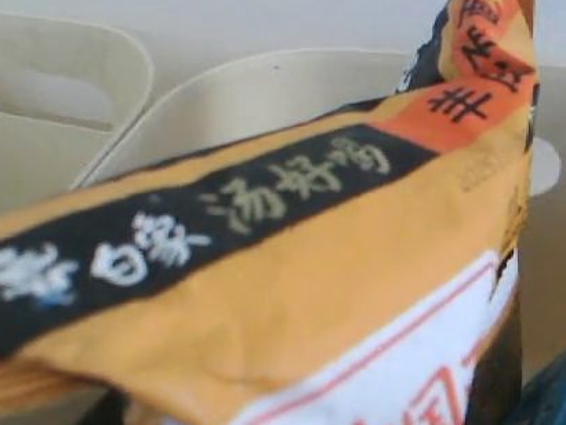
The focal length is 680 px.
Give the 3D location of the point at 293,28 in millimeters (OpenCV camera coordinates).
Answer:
(4, -68, 255)

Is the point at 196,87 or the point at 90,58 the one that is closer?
the point at 196,87

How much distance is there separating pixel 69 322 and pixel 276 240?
23 millimetres

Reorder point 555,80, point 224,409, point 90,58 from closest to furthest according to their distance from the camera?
point 224,409 < point 555,80 < point 90,58

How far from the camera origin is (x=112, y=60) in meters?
0.276

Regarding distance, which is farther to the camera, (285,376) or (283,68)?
(283,68)

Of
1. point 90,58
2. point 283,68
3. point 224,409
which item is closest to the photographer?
point 224,409

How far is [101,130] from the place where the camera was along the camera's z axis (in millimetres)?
313

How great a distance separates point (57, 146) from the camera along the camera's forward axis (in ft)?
1.068

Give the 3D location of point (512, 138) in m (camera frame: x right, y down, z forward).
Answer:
(0.032, -0.010, 0.094)

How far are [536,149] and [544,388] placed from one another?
0.356 feet

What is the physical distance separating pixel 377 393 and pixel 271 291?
0.056ft

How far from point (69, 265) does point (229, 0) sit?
209 millimetres

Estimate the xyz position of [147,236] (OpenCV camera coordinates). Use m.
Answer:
(-0.014, 0.002, 0.070)

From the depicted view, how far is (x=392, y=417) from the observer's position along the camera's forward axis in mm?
76

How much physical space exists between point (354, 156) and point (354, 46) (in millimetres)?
175

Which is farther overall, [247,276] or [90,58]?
[90,58]

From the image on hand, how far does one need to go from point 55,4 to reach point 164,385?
26.9cm

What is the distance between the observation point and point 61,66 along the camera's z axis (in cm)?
29.5

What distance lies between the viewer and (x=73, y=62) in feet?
0.953

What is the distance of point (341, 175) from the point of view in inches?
3.19

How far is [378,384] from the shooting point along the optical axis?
0.241 feet

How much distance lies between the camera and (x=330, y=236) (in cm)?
7.5
